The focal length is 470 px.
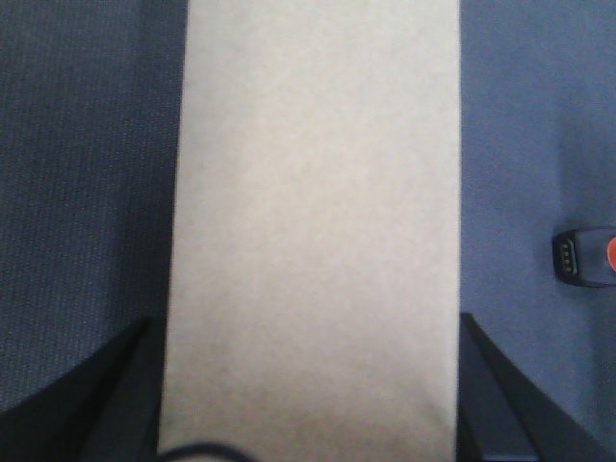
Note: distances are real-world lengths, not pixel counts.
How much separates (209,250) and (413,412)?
42 millimetres

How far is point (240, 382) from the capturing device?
0.252 ft

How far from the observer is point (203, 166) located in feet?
0.27

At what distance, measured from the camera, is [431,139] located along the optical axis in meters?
0.08

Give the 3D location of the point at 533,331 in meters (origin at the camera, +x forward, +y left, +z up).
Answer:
(0.307, -0.153, -0.076)

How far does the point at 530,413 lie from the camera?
0.238 ft

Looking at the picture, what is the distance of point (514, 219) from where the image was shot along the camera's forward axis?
31.3 centimetres

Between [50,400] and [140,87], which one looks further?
[140,87]

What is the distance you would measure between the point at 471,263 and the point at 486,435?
0.770 ft

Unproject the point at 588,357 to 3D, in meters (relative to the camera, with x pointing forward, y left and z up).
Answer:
(0.330, -0.202, -0.100)

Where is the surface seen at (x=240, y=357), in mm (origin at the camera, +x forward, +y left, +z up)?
(77, 9, -24)

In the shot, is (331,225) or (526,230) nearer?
(331,225)

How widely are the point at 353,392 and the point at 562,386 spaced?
0.30 m

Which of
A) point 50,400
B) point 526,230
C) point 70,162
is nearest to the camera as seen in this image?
point 50,400

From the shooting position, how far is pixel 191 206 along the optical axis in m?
0.08

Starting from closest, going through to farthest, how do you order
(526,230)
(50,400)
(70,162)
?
(50,400) → (70,162) → (526,230)

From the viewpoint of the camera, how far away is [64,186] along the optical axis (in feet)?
0.67

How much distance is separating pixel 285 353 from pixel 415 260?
0.086 feet

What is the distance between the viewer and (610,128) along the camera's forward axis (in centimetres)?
37.5

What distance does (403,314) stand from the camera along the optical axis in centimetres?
7.8

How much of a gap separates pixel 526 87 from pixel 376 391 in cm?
32.3

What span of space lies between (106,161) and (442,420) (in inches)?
7.14

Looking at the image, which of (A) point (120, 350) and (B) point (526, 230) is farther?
(B) point (526, 230)
